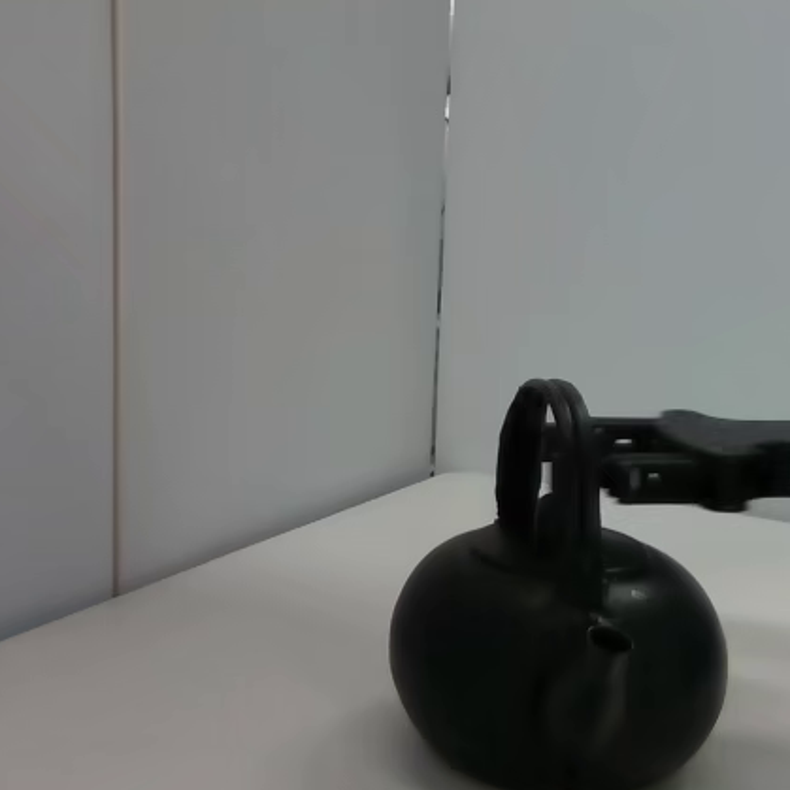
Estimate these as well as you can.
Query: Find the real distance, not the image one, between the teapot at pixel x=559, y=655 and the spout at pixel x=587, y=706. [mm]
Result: 20 mm
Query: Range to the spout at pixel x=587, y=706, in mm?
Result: 416 mm
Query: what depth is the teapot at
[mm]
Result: 419 mm
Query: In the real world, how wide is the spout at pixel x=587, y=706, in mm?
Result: 25 mm
